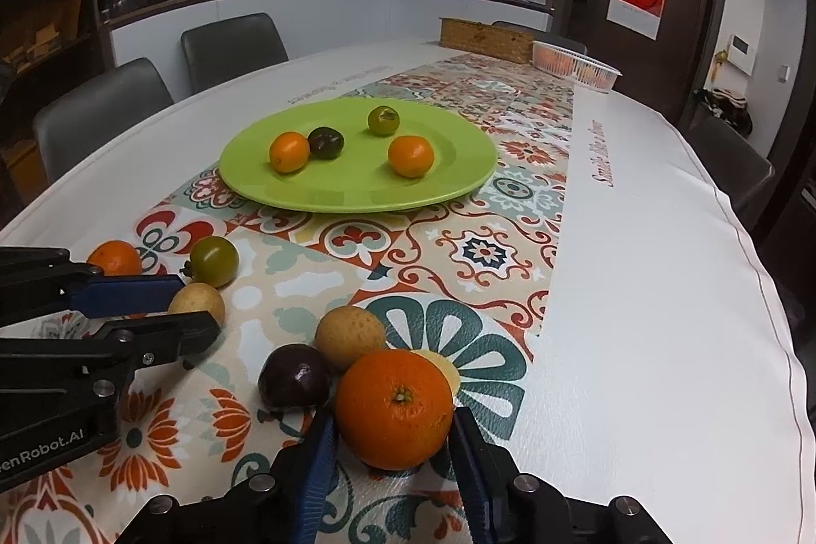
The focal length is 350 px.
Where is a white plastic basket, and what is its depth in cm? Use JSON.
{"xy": [567, 64], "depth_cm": 64.1}
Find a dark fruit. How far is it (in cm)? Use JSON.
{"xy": [294, 376], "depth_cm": 12.3}
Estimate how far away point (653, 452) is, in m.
0.126
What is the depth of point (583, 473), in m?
0.122
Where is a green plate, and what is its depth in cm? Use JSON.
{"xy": [354, 182], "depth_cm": 23.1}
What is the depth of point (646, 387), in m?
0.147
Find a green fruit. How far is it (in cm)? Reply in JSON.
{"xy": [212, 262], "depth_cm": 15.7}
